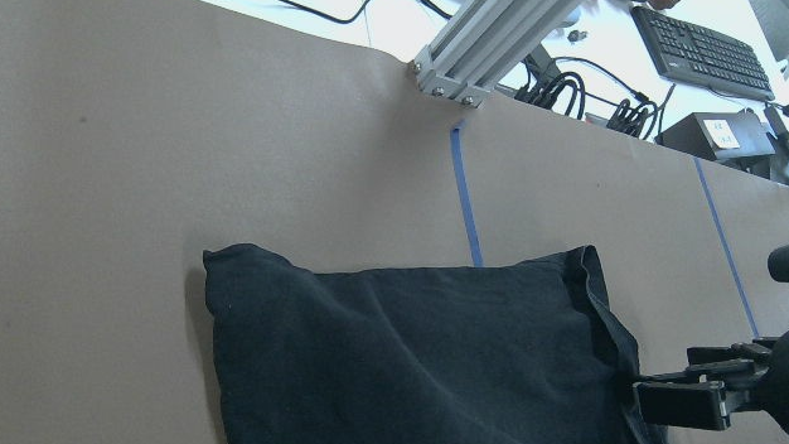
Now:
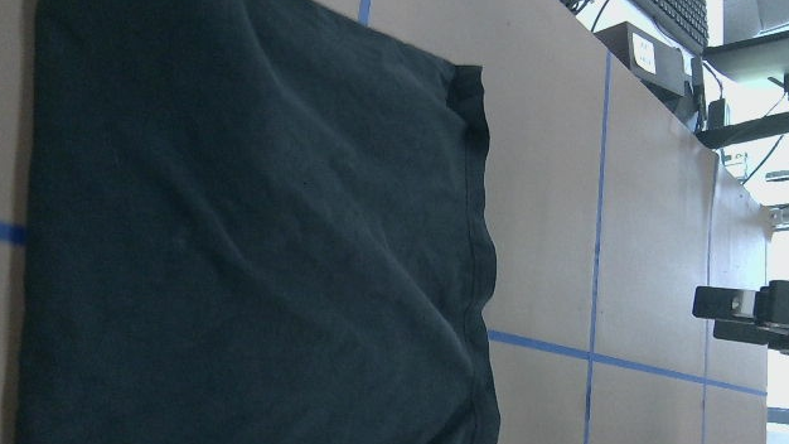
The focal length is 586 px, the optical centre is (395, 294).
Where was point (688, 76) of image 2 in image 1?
[768, 127]
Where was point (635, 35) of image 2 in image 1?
[707, 121]
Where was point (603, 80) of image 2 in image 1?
[700, 187]
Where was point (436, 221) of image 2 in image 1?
[610, 425]
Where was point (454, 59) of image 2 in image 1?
[568, 247]
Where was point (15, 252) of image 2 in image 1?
out of view
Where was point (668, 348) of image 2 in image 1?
out of view
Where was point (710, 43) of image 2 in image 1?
[771, 81]
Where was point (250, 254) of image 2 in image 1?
out of view
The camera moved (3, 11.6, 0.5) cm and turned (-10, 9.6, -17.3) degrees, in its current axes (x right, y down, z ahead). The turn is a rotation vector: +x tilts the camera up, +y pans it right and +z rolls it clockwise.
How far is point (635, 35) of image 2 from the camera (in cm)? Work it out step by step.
Same point in image 1: (707, 121)
Lens distortion: small
With the camera's turn undone = (707, 121) rotated by (10, -9.6, 17.3) degrees = (654, 110)
Shift in y = 110 - 35 = 75 px
Pixels from centre = 110 - 294 = -184 px
Depth = (focal length * move down - pixels from centre * move ahead) / shift = (586 * 11.6 - (-184) * 0.5) / 75 = (6797.6 - (-92)) / 75 = 6889.6 / 75 = 91.9 cm
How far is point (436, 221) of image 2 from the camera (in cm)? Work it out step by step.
Same point in image 1: (610, 425)
Lens distortion: small
With the camera's turn undone = (610, 425) rotated by (10, -9.6, 17.3) degrees = (471, 358)
Shift in y = 358 - 221 = 137 px
Pixels from centre = 358 - 294 = 64 px
Depth = (focal length * move down - pixels from centre * move ahead) / shift = (586 * 11.6 - 64 * 0.5) / 137 = (6797.6 - 32) / 137 = 6765.6 / 137 = 49.4 cm
